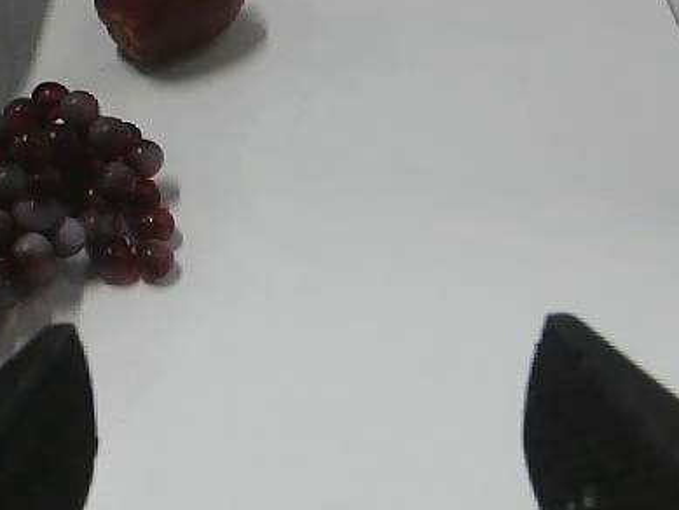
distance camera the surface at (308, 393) 38 cm
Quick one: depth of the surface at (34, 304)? 39 cm
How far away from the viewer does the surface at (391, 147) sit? 47 cm
